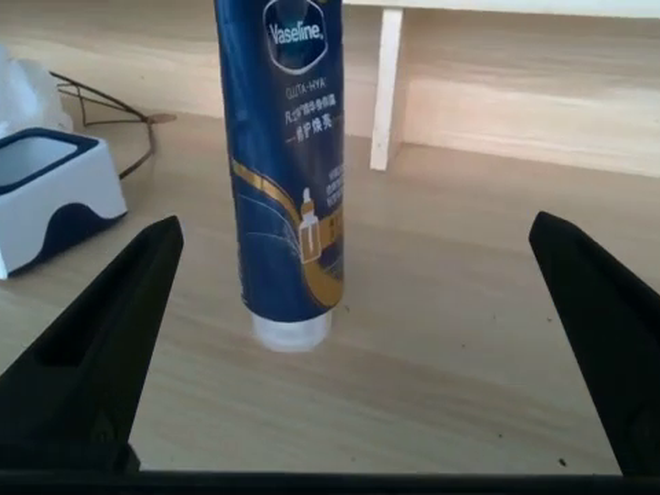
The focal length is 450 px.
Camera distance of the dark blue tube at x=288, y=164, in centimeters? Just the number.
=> 18.7
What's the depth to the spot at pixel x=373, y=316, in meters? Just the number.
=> 0.286
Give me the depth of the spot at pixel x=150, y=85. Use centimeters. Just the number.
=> 64.7
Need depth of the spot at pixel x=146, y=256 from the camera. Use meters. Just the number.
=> 0.101
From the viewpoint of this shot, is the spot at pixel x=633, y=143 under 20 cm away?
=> No
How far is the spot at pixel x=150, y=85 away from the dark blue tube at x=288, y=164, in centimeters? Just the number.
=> 55.7
